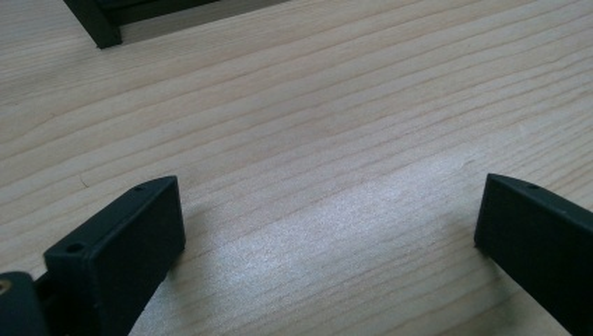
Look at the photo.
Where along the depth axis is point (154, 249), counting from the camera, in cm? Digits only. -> 7.2
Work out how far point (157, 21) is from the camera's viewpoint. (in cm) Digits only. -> 14.5
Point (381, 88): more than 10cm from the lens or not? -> Yes
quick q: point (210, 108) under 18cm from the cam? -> Yes
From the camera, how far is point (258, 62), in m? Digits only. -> 0.133
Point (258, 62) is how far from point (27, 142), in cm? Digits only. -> 9.6
